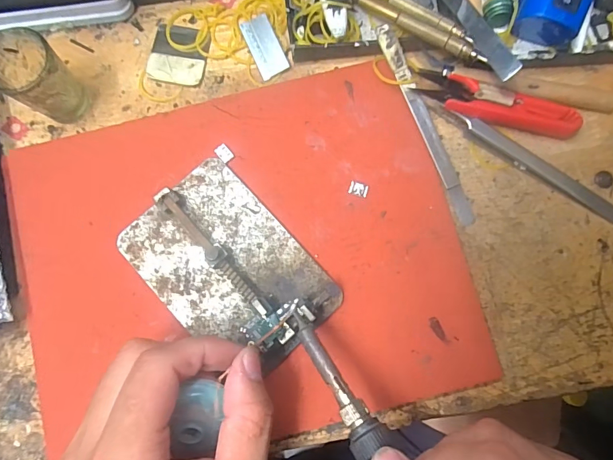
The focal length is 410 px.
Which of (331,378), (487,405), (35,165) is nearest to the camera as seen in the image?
(331,378)

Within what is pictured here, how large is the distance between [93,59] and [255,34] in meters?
0.105

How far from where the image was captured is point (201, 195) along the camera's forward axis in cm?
24.4

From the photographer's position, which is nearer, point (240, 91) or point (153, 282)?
point (153, 282)

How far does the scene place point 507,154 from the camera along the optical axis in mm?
249

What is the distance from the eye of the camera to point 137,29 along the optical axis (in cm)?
26.9

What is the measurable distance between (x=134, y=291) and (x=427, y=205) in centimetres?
17.9

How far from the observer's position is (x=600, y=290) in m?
0.235

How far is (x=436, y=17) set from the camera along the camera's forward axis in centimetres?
24.3

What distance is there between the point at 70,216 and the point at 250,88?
134mm

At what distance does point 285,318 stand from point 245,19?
19.3cm

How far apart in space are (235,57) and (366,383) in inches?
8.50

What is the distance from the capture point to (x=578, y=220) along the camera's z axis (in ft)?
0.797

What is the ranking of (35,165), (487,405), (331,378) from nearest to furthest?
(331,378) < (487,405) < (35,165)

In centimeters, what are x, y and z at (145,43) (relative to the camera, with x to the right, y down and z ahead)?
(-10.3, -12.0, 26.8)

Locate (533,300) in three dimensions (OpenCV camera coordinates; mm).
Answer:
(133, 42, 236)

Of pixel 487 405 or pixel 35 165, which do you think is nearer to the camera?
pixel 487 405

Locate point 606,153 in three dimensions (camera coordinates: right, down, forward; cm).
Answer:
(18.5, -4.7, 24.9)

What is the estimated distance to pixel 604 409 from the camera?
0.633 meters

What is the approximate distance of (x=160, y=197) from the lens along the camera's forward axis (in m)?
0.232

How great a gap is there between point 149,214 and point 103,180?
1.49 inches

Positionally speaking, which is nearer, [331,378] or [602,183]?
[331,378]

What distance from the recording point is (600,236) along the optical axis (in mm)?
240
